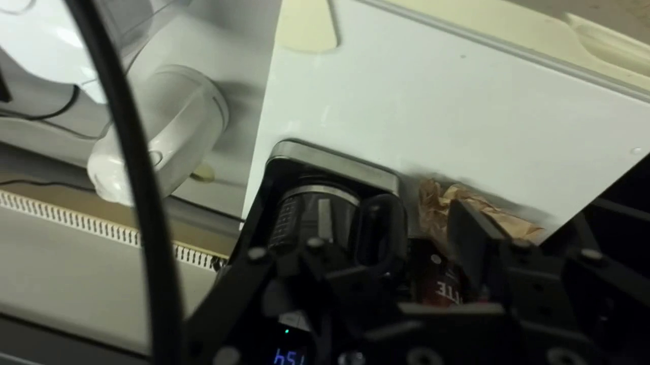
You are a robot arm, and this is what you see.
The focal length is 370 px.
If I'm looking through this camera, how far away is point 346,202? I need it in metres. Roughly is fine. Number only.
0.48
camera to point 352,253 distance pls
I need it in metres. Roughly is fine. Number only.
0.43
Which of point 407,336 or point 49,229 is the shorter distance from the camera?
point 407,336
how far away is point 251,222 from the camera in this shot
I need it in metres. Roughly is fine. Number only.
0.48
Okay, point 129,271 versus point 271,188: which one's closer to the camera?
point 271,188
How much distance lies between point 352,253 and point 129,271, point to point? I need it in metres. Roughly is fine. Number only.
0.55
